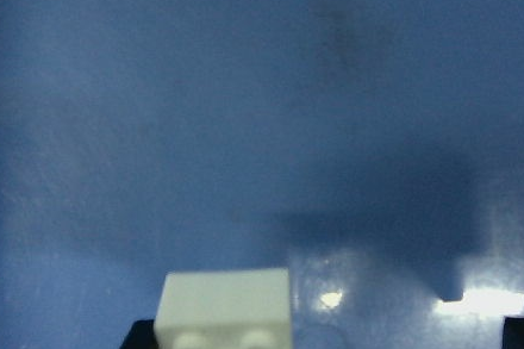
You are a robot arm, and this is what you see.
Question: Must the end effector translate rightward to align with the block?
Answer: nope

